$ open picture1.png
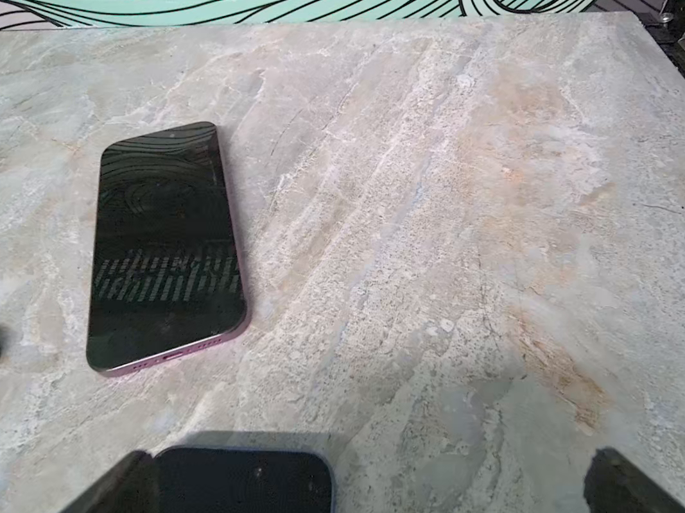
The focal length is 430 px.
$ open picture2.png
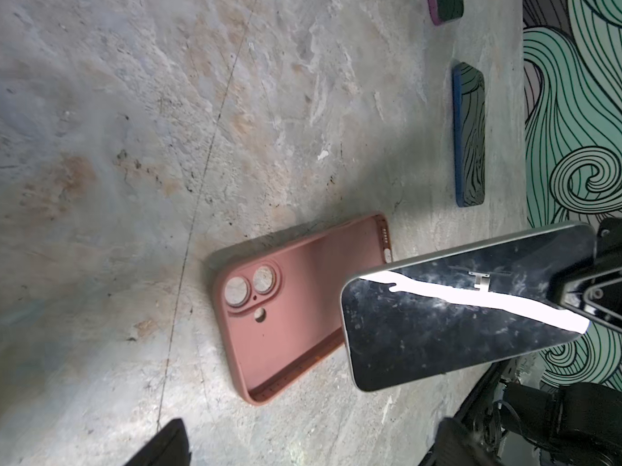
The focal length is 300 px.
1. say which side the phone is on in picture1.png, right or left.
Left.
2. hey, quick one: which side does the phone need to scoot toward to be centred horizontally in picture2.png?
Left.
